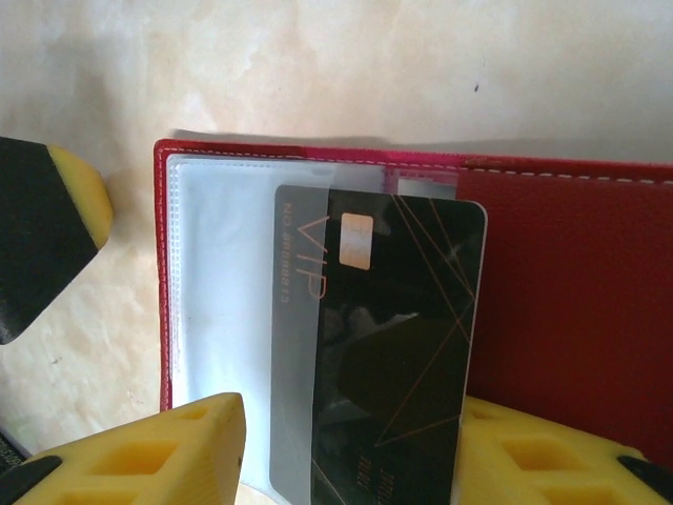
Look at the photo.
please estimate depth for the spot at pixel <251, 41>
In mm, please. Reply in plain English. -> The camera is separated from the spot at pixel <251, 41> by 115 mm.
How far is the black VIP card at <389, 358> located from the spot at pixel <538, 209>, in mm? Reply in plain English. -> The straight-line distance between the black VIP card at <389, 358> and the spot at pixel <538, 209> is 41 mm.
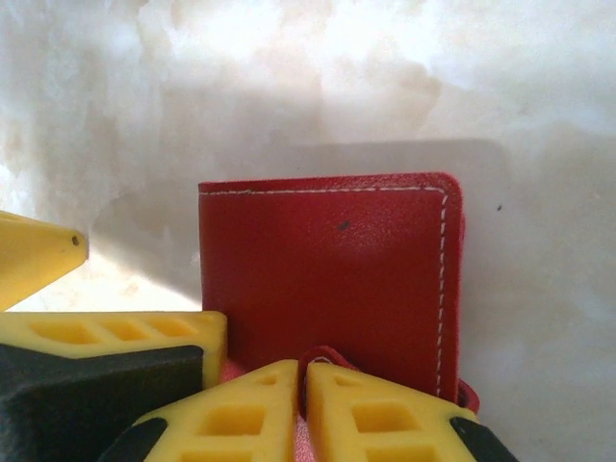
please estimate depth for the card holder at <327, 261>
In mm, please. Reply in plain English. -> The camera is separated from the card holder at <327, 261> by 91 mm.
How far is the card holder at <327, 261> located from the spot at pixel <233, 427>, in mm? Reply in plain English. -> The straight-line distance between the card holder at <327, 261> and the spot at pixel <233, 427> is 41 mm.
